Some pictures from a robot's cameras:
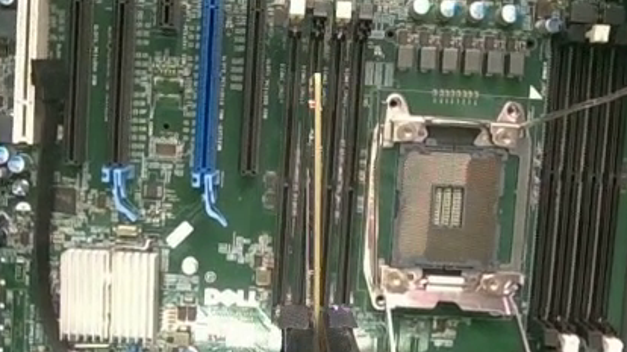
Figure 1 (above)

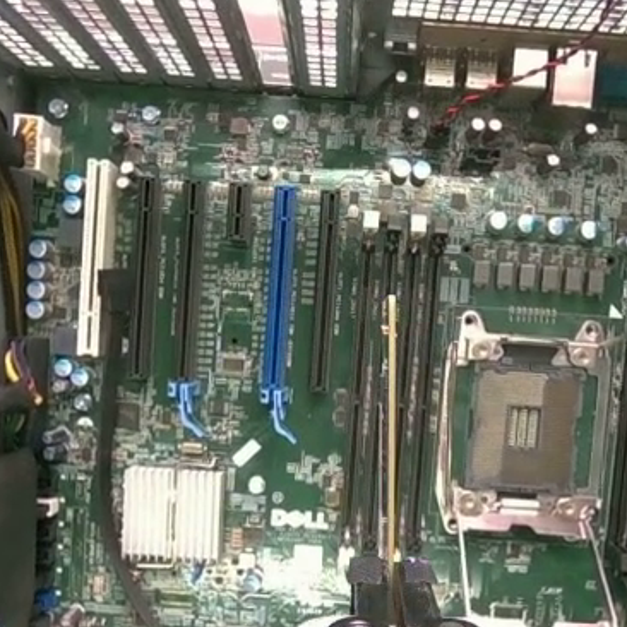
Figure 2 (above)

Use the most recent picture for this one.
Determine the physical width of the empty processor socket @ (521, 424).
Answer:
7.7 cm.
